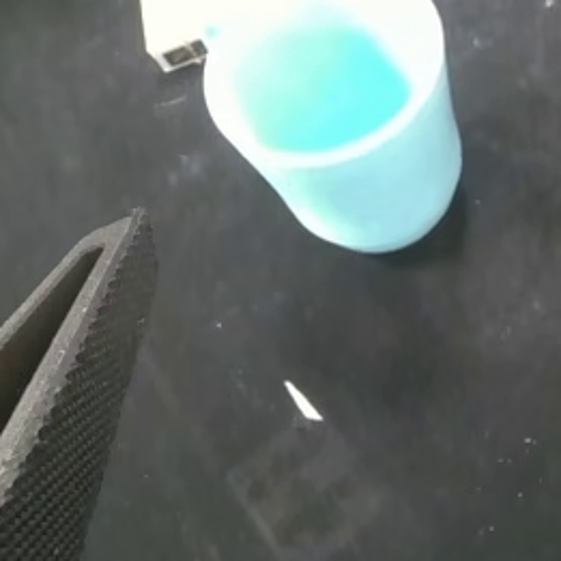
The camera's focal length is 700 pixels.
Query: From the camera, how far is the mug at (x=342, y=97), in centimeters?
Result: Around 27.3 centimetres.
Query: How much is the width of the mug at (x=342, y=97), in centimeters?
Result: Around 7.2 centimetres.
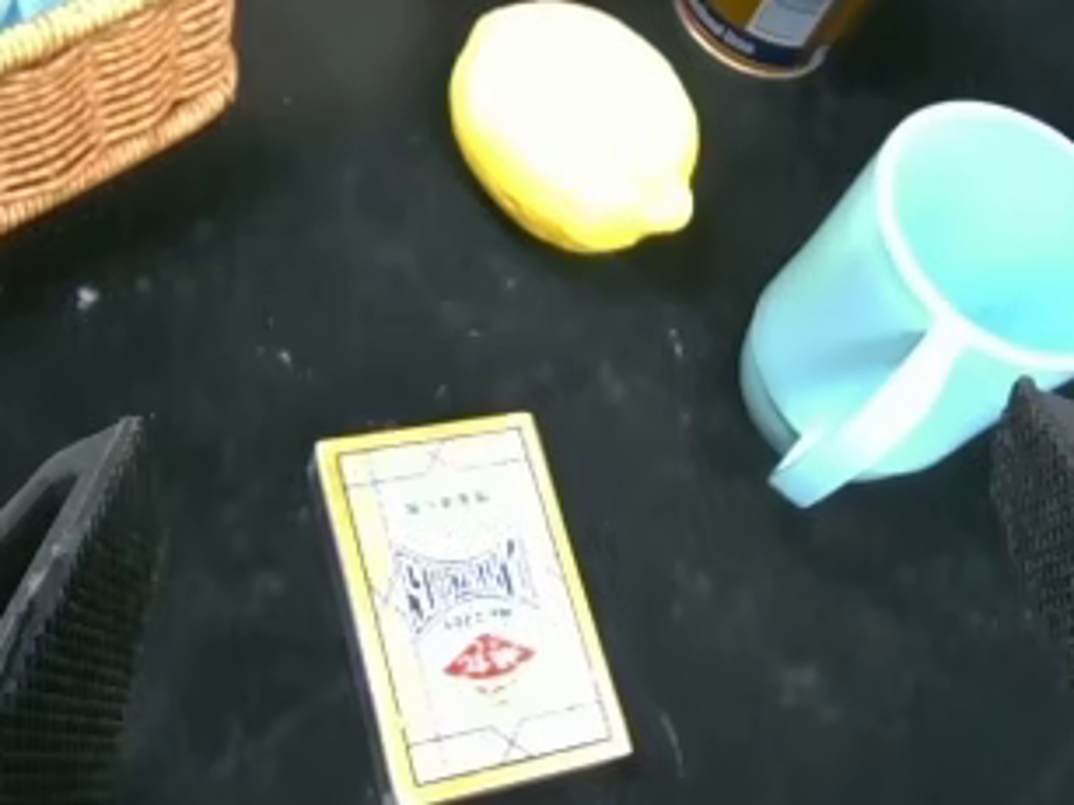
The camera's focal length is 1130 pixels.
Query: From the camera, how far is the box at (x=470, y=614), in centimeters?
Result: Around 28.9 centimetres.
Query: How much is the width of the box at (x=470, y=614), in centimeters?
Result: Around 6.1 centimetres.
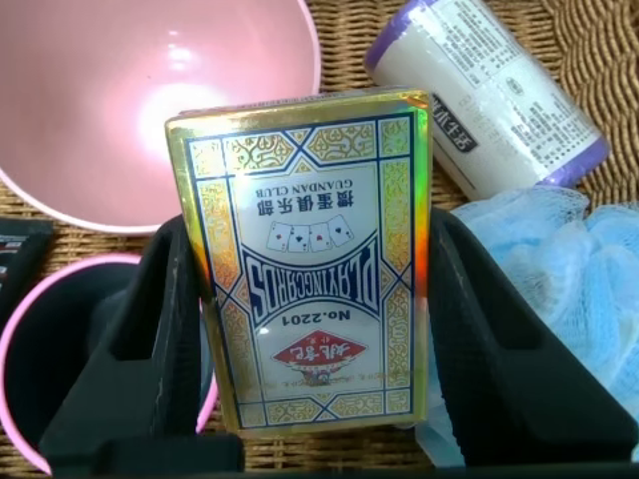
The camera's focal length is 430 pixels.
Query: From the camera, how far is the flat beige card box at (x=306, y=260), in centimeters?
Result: Around 11.2 centimetres.
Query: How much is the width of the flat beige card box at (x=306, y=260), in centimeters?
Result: Around 6.0 centimetres.
